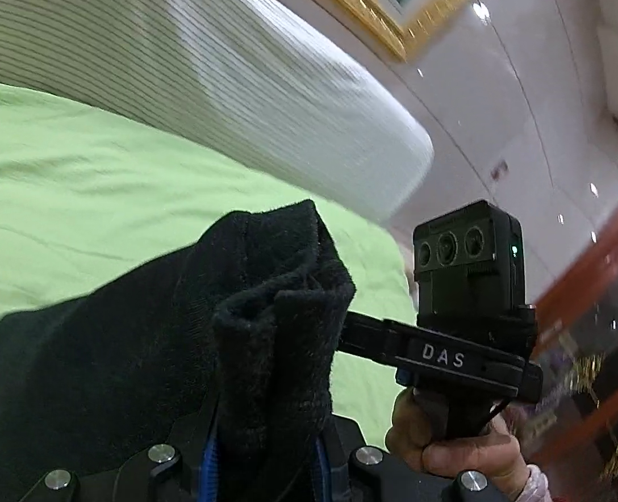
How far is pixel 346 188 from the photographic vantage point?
2.622 ft

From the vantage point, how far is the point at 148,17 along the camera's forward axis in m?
0.341

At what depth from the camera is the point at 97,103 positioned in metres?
0.399

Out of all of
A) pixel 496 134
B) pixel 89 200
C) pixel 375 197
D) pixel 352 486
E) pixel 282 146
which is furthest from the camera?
pixel 496 134

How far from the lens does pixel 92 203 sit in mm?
303

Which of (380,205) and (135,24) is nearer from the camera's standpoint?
(135,24)

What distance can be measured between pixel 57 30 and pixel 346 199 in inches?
26.82

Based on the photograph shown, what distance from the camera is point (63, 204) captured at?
27.9 cm

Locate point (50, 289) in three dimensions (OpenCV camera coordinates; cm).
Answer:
(-21.2, 2.6, 23.1)

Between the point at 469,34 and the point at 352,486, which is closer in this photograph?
the point at 352,486

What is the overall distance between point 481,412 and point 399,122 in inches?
30.75

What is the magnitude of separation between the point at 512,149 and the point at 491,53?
55.9 centimetres

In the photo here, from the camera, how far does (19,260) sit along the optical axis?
0.221 meters

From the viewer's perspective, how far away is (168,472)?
0.063 m

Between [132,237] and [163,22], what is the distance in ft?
0.949

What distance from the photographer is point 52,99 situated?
12.78 inches

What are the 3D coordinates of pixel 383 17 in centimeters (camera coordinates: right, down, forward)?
(22.9, -67.7, 83.4)

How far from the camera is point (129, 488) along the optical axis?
0.053 metres

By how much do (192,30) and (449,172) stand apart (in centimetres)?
127.2

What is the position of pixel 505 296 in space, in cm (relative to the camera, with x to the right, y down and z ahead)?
(11.3, 2.3, 17.7)

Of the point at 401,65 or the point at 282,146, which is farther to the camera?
the point at 401,65

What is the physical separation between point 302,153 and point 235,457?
0.629 meters

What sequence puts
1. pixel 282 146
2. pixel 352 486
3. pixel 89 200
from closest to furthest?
pixel 352 486 → pixel 89 200 → pixel 282 146
